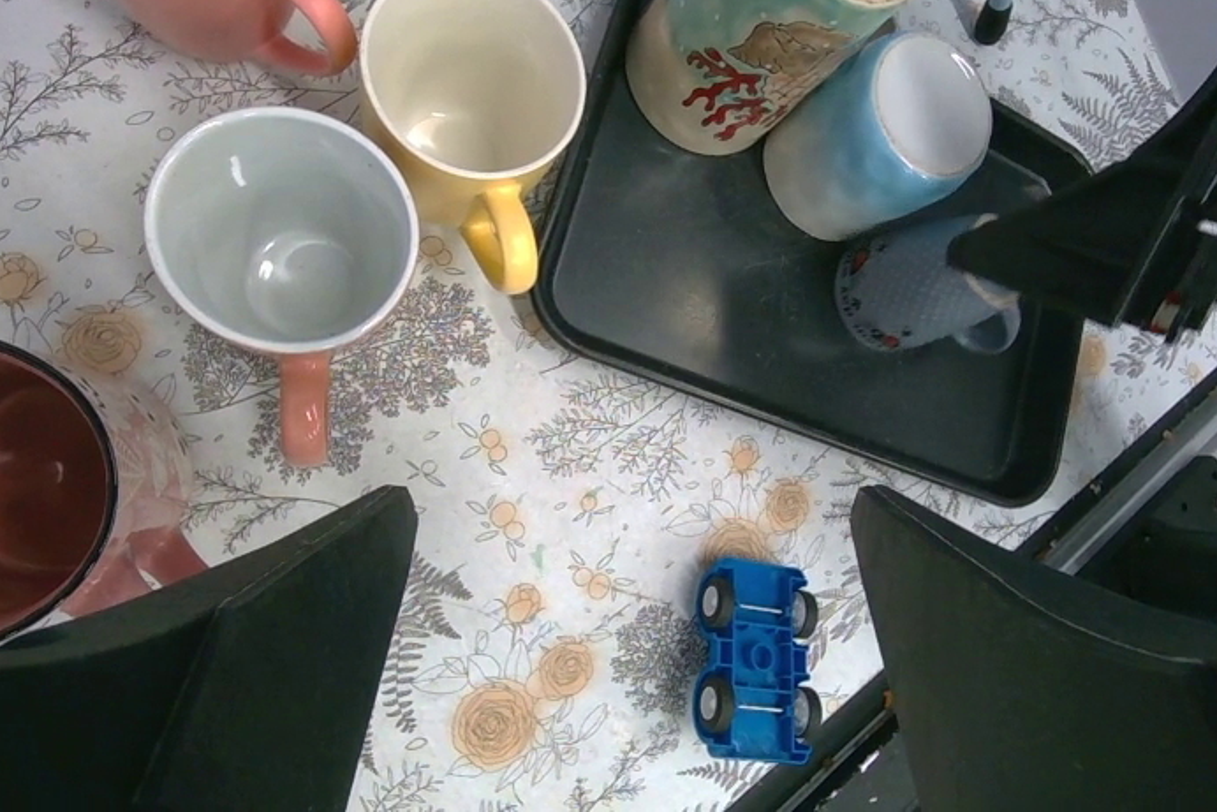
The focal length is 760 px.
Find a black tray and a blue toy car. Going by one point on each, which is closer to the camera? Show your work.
Black tray: at (684, 287), depth ≈ 40.6 cm
Blue toy car: at (756, 714), depth ≈ 36.9 cm
Depths: 36.9 < 40.6
Answer: blue toy car
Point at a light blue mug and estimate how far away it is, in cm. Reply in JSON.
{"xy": [876, 150], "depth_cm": 35.7}
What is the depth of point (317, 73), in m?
0.314
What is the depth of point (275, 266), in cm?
33.2
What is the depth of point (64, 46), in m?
0.312
